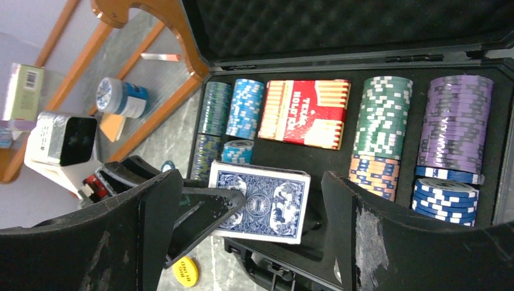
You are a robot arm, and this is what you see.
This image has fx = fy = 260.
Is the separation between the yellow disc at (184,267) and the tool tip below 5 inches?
no
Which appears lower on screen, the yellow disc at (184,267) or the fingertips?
the yellow disc at (184,267)
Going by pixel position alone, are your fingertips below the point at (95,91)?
yes
